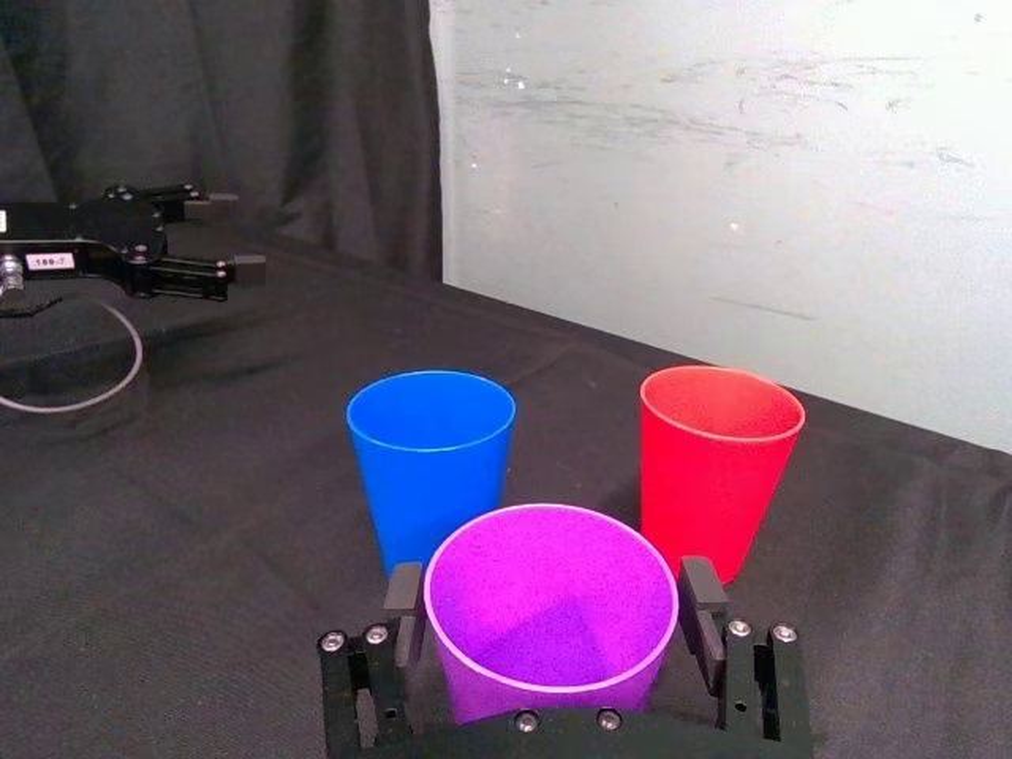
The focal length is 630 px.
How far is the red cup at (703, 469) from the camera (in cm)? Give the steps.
True size ≈ 5.3 cm
Edges: (642, 443), (770, 497)
Size in the image = sqrt((770 - 642)^2 + (497 - 443)^2) = 139 px
Distance from the camera = focal length * true size / size in the image = 630 * 5.3 / 139 = 24.0 cm
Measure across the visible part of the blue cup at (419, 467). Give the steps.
True size ≈ 5.7 cm
Edges: (364, 482), (509, 444)
Size in the image = sqrt((509 - 364)^2 + (482 - 444)^2) = 150 px
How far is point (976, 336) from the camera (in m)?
0.60
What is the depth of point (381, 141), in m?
0.89
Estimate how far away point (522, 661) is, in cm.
19.4
